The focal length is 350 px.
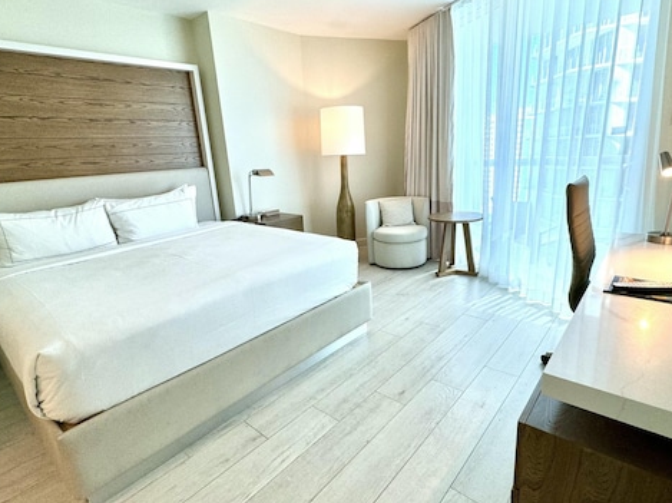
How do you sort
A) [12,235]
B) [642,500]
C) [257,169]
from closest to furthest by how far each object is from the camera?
1. [642,500]
2. [12,235]
3. [257,169]

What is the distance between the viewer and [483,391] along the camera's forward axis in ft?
5.98

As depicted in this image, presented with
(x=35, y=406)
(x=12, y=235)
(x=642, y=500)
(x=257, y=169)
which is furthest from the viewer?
(x=257, y=169)

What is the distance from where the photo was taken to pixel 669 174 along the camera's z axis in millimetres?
1551

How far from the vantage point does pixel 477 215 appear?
128 inches

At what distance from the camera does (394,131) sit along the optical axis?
432cm

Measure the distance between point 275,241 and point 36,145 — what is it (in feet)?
6.34

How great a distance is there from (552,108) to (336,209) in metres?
2.49

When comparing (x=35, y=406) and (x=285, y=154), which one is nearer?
(x=35, y=406)

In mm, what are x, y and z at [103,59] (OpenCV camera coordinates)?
(-1809, -1500, 2820)

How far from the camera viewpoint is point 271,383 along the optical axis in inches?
74.8

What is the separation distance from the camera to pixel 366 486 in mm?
1356

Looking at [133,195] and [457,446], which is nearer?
[457,446]

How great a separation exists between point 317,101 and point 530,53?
2.27 m

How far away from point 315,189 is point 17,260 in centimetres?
280

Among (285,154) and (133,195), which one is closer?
(133,195)

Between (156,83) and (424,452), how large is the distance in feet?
11.3

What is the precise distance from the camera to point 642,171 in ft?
6.74

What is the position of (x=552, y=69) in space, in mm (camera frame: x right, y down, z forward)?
(1483, -1244, 2383)

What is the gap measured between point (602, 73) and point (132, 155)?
139 inches

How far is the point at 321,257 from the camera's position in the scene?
2083mm

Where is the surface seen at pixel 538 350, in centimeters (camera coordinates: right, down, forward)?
(124, 60, 213)

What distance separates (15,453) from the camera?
164cm
